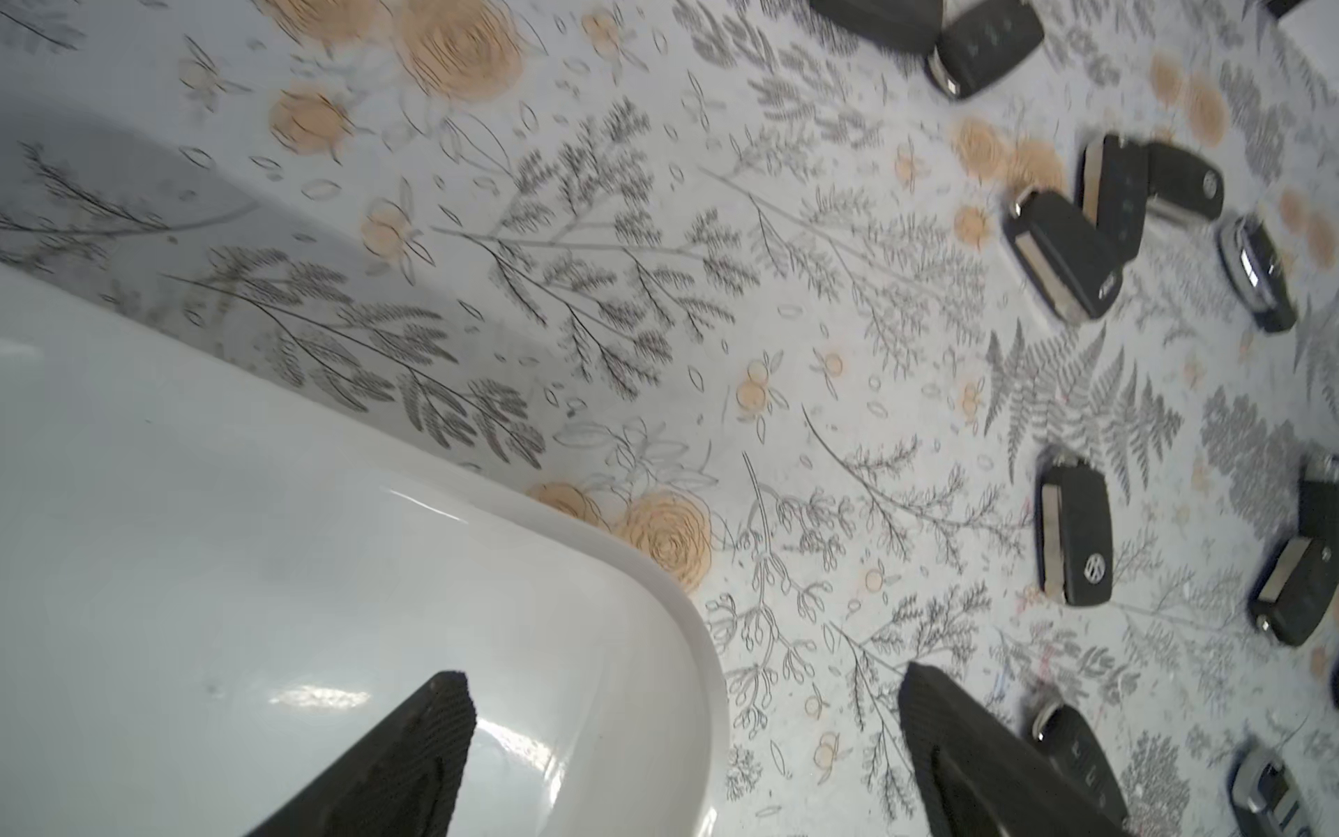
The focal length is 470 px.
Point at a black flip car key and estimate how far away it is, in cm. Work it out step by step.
Location: (1113, 184)
Edge pixels: (1108, 240), (1120, 136)
Size in the image = √((1120 - 1108)² + (240 - 136)²) = 105 px
Actual size ≈ 5.5 cm
Depth = focal length × actual size / size in the image = 470 × 5.5 / 105 = 24.6 cm
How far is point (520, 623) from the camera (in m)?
0.16
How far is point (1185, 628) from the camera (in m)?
0.27
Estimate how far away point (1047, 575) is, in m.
0.23
